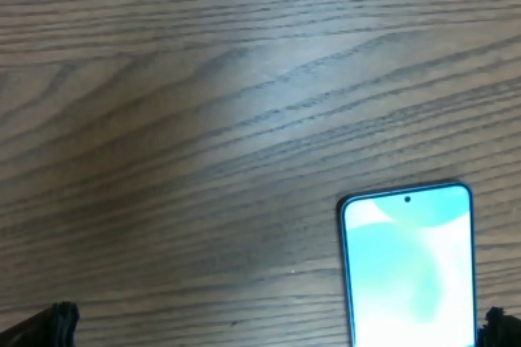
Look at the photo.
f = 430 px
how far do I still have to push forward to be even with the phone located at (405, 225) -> About 5 inches
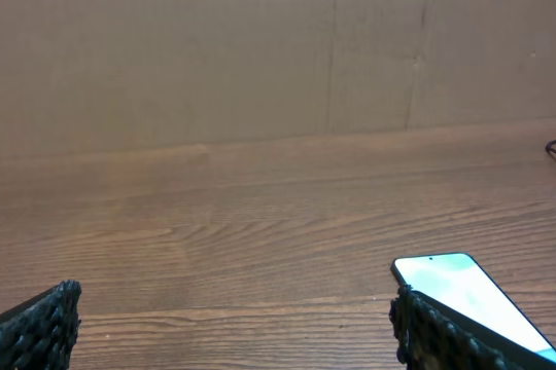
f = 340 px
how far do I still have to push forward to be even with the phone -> About 6 inches
